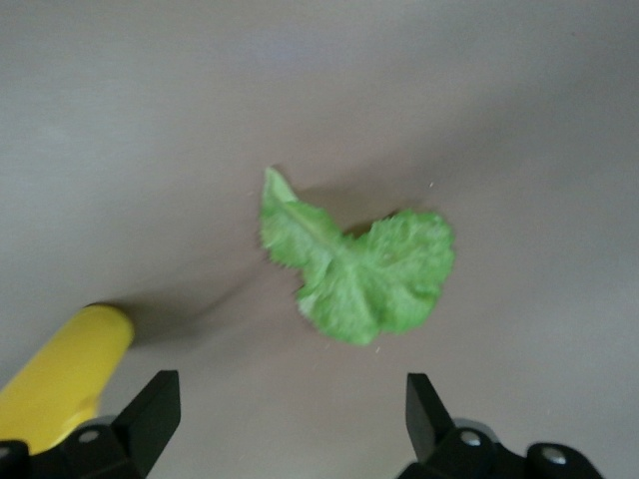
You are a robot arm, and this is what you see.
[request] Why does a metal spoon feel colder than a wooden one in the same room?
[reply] Metal conducts heat away from your hand faster than wood does.
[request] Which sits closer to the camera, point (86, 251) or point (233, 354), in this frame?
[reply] point (86, 251)
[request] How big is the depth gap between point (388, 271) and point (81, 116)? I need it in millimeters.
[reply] 52
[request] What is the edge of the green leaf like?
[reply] Its edge is ruffled and uneven.
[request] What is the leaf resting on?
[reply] It is resting on a plain grey surface.
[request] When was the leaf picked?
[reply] The photo can't tell me that.
